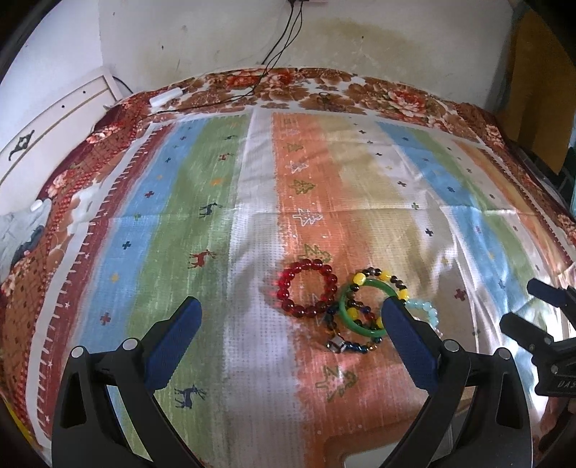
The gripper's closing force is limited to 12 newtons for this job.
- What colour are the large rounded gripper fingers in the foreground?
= Black
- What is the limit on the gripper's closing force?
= The closing force is limited to 12 newtons.
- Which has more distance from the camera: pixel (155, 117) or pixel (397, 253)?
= pixel (155, 117)
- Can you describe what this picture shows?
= Several beaded, bracelet-like loops lie on a striped, patterned cloth, with black gripper fingers in the foreground and a person's beaded wrist at the right edge.
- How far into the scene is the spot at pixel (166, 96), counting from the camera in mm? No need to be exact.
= 655
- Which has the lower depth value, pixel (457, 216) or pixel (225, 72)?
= pixel (457, 216)
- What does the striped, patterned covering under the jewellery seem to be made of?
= Fabric
